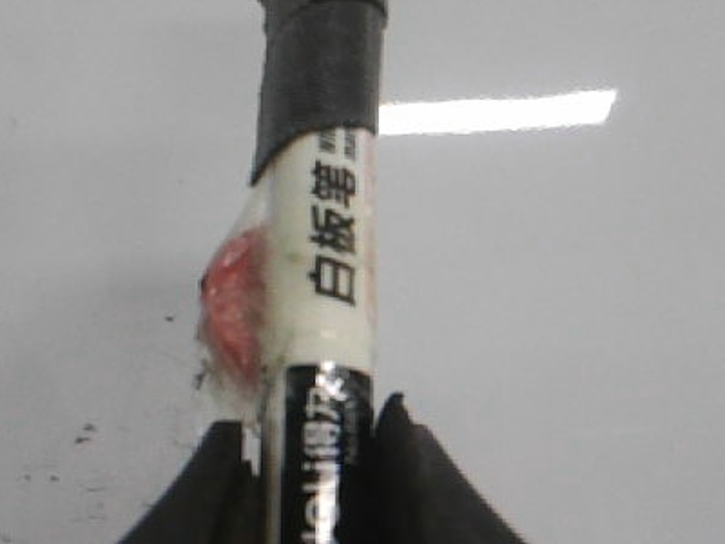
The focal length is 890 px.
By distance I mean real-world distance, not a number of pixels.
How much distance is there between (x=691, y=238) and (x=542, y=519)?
3.80 inches

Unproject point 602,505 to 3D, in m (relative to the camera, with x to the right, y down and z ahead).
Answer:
(0.074, 0.072, 0.279)

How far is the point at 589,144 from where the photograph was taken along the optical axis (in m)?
0.265

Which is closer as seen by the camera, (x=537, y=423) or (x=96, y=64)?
(x=96, y=64)

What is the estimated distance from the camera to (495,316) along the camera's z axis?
0.267m

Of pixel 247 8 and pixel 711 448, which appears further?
pixel 711 448

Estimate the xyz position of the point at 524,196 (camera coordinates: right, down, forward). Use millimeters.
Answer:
(48, -22, 264)

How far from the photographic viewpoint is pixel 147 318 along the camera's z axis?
0.254 metres

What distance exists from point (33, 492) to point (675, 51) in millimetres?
226

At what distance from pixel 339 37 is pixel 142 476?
6.52 inches

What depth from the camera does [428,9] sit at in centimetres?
25.3

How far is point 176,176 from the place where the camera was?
0.820 ft

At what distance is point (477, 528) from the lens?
0.093 m

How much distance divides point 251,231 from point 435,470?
0.048 meters

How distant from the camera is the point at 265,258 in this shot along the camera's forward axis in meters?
0.129

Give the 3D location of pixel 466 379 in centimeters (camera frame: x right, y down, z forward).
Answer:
(3.1, 3.2, 26.9)

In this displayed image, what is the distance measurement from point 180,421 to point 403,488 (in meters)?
0.164

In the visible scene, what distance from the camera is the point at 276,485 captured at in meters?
0.114

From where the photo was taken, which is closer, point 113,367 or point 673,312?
point 113,367

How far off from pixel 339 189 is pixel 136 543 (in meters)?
0.061

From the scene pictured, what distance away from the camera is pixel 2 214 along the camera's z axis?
24.5cm
